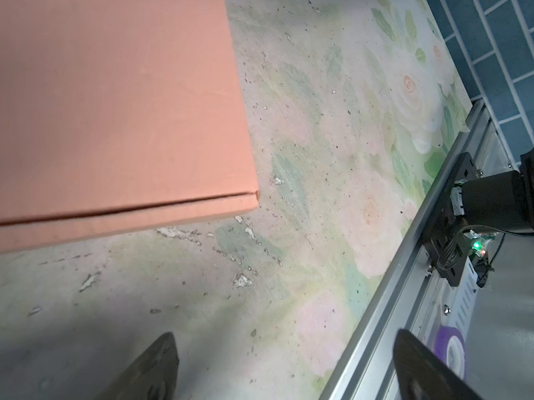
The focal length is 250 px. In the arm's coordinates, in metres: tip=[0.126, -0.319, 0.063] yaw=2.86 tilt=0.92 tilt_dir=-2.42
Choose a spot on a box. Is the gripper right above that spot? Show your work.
Box: pixel (93, 128)
Going straight down, the gripper lands at: (221, 321)
Offset right in the image ≈ -0.068 m
Offset up in the image ≈ 0.071 m
Image right, in the arm's axes = (cos(yaw), sin(yaw)) = (cos(2.86), sin(2.86)) = (-0.961, 0.278)
Image up, in the arm's axes = (-sin(yaw), cos(yaw)) = (-0.278, -0.961)
Move = offset right × image right + offset up × image up = -0.068 × (-0.961, 0.278) + 0.071 × (-0.278, -0.961) = (0.046, -0.087) m
Goal = tip + move = (0.126, -0.319) + (0.046, -0.087) = (0.172, -0.406) m
Length of the move = √(0.046² + (-0.087)²) = 0.098 m
Lined up (within 0.02 m)? 0.098 ≥ 0.02, so no
